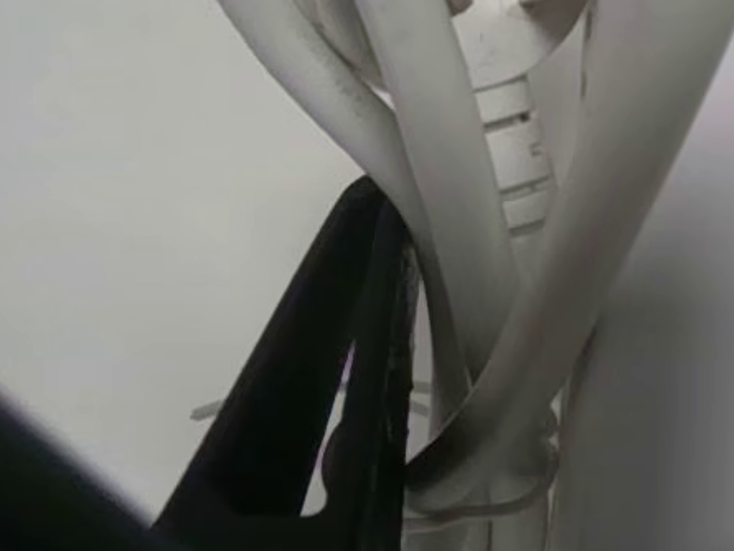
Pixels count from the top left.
the spot at pixel (61, 363) distance from lens ... 365 millimeters
viewer distance to the spot at pixel (79, 202) ... 346 millimeters
distance from camera to the spot at pixel (79, 400) ... 367 millimeters
the spot at pixel (282, 131) depth (from camera) ... 311 millimeters
the spot at pixel (157, 352) observed depth ... 348 millimeters
camera-to-spot at pixel (50, 225) distance ... 352 millimeters
